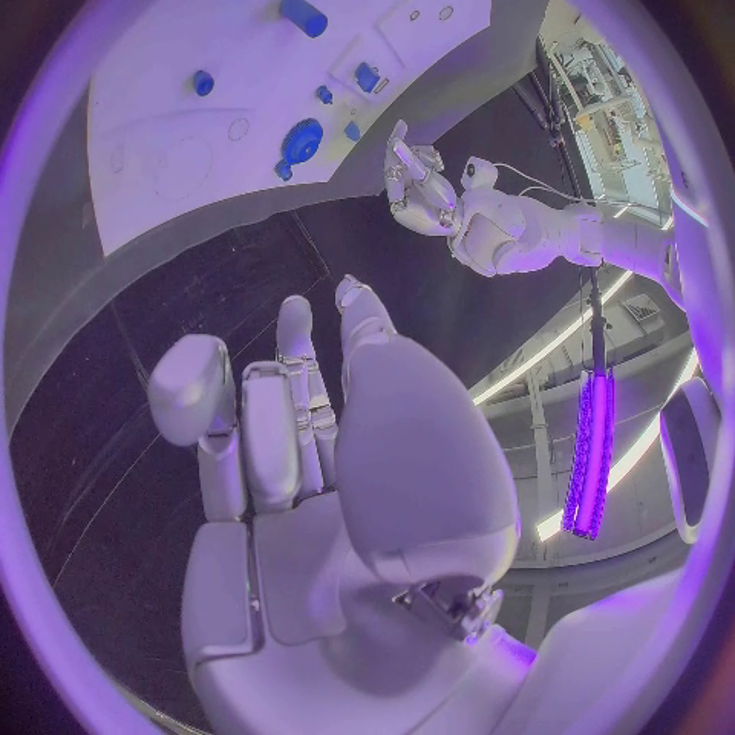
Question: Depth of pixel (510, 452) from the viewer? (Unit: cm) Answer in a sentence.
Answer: The estimated depth of pixel (510, 452) from the camera is 224.3 cm.

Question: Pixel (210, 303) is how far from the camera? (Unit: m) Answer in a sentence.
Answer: From where the picture was taken, pixel (210, 303) is about 0.610 m away.

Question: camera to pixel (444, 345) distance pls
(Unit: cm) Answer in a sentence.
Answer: Pixel (444, 345) lies at roughly 111.3 cm from the camera.

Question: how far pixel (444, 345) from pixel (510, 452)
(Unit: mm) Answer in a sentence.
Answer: The Euclidean distance from pixel (444, 345) to pixel (510, 452) measures 2154 mm.

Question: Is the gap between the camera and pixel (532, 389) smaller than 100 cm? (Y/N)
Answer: N.

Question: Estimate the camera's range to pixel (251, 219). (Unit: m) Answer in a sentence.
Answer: The estimated depth of pixel (251, 219) from the camera is 0.299 m.

